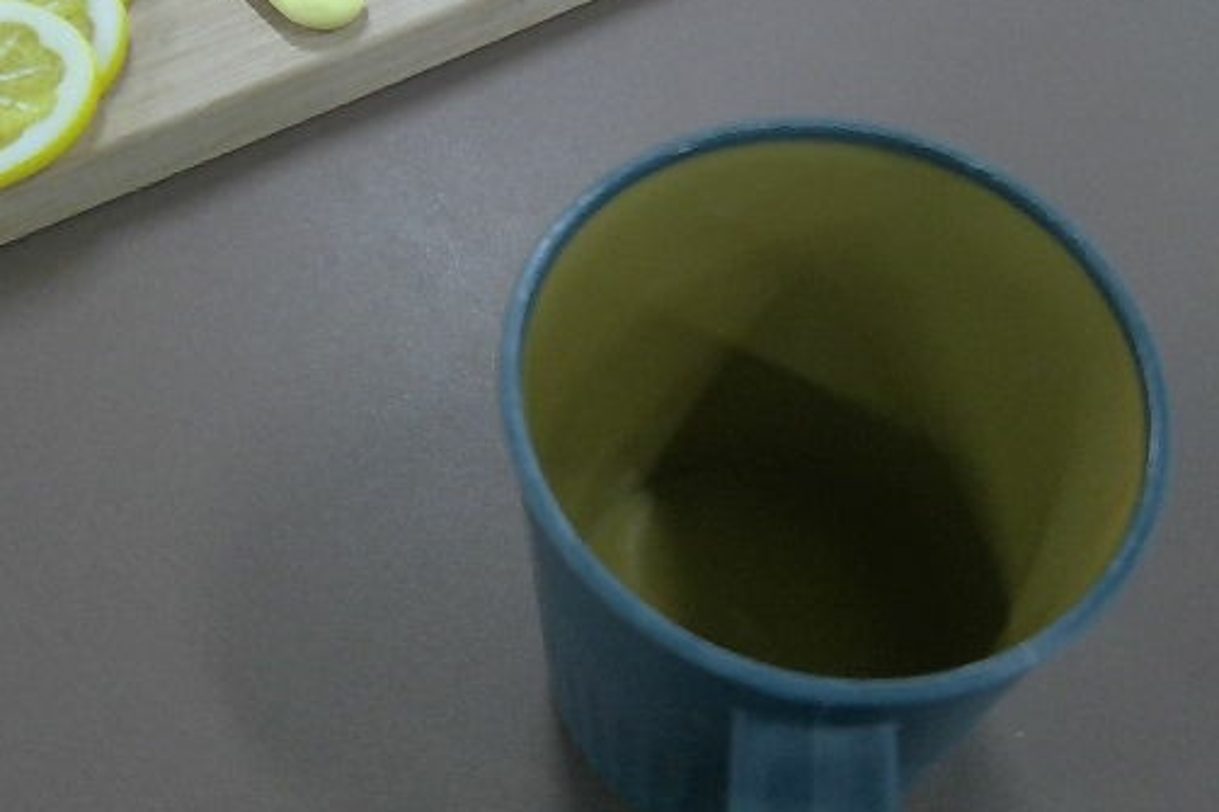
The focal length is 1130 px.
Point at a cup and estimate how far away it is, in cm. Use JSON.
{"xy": [832, 396], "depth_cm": 20.3}
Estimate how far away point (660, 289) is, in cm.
17.5
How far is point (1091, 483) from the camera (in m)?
0.150
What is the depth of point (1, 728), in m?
0.197
